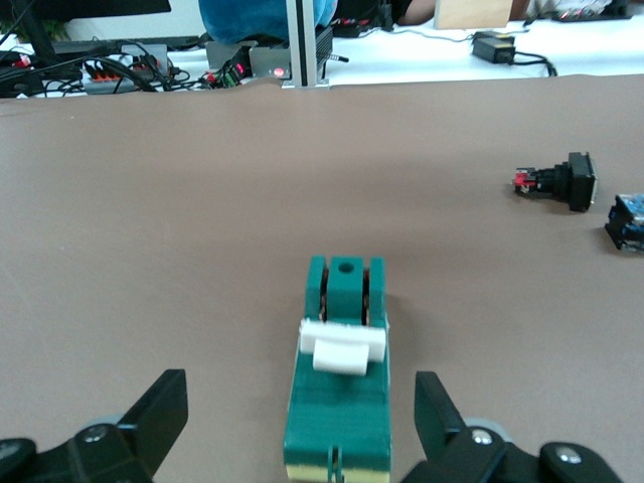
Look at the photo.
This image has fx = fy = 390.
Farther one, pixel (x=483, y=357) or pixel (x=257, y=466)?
pixel (x=483, y=357)
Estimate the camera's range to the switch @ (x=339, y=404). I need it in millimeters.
167mm
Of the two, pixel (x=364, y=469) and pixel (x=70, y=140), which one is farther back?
pixel (x=70, y=140)
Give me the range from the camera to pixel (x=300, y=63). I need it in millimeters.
658mm
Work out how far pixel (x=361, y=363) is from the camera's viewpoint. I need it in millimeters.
163mm
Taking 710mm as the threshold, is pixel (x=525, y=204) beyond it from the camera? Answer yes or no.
no
